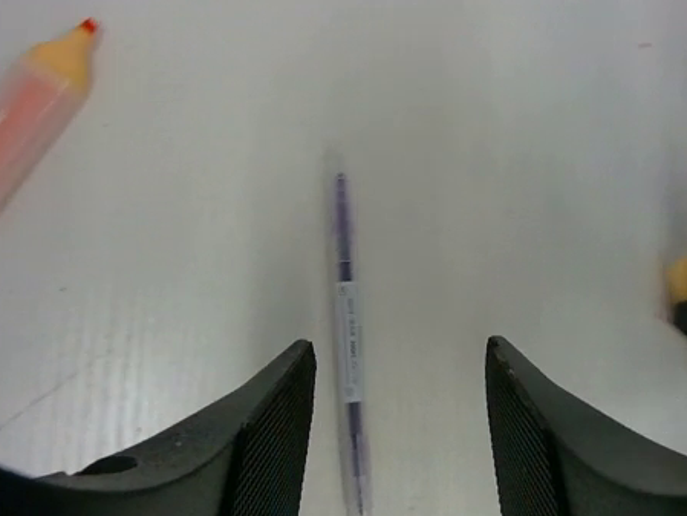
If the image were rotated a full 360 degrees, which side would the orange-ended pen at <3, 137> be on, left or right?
left

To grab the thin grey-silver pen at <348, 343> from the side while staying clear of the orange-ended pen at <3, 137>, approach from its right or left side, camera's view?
right

